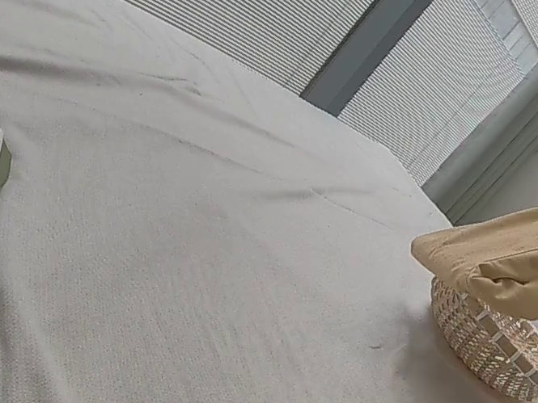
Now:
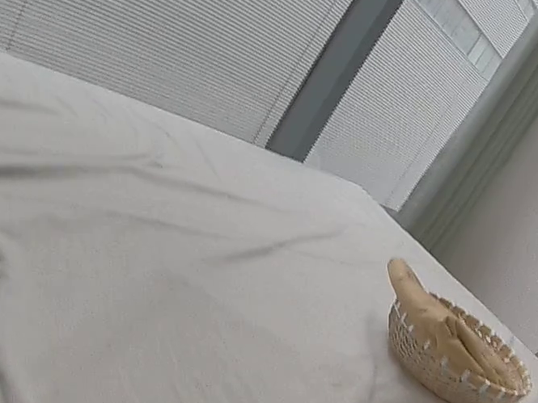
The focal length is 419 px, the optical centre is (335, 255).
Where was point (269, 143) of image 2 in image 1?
[302, 94]
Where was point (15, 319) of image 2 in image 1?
[24, 227]
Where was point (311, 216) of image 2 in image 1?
[347, 169]
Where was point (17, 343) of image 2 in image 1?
[22, 255]
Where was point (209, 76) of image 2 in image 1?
[252, 13]
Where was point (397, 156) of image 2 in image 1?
[432, 125]
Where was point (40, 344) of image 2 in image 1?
[51, 260]
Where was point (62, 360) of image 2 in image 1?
[76, 282]
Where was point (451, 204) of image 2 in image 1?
[478, 182]
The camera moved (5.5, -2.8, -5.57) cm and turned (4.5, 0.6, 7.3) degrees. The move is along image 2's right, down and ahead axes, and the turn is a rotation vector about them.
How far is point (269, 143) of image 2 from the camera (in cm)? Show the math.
Same point in image 1: (302, 94)
Lens distortion: too large to triangulate
Depth ≈ 157.8 cm
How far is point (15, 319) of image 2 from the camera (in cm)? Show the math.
Same point in image 1: (24, 227)
Lens distortion: too large to triangulate
Depth ≈ 31.5 cm
